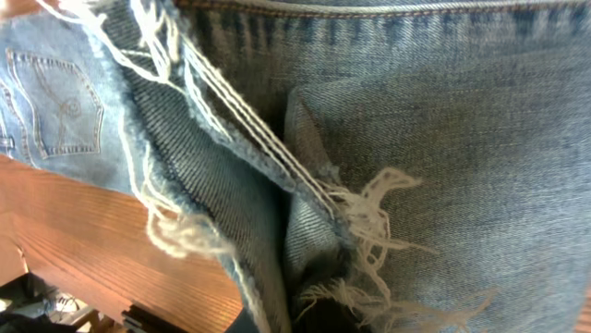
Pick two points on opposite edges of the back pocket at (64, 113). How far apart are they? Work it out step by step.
Physical size: about 12.5 cm
Edge pixels: (46, 57), (78, 153)
Size in pixels = sqrt((78 - 46)^2 + (153 - 57)^2) = 101 px
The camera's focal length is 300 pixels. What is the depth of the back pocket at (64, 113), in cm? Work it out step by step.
Depth = focal length * physical size / size in pixels = 300 * 12.5 / 101 = 37.1 cm
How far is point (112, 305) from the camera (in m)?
0.501
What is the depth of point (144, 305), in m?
0.447
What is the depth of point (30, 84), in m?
0.395
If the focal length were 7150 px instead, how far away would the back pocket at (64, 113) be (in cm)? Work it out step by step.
Depth = focal length * physical size / size in pixels = 7150 * 12.5 / 101 = 884.9 cm
